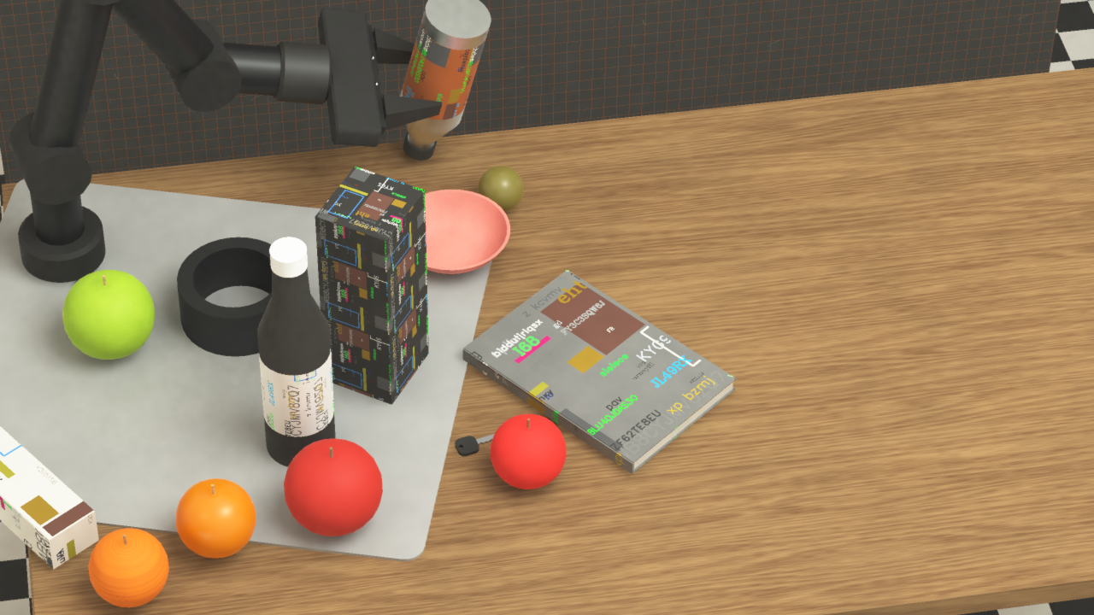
- How far into the scene is the box at (374, 283), counting from the camera?
- 2.62m
- Depth comparison between point (467, 131) and the bottle at (294, 358): which is farther?
- point (467, 131)
- closest to cam between point (461, 130) and point (597, 333)?
- point (597, 333)
- How far away from the viewer does the bowl at (462, 231) sit?
- 2.88m
- Estimate how far from the lens the book at (599, 371) is.
- 2.74m
- What is the distance between the camera and point (537, 371)?
- 2.73m
- Give an estimate of the distance between the bottle at (294, 358) and the book at (599, 371).
- 0.30m
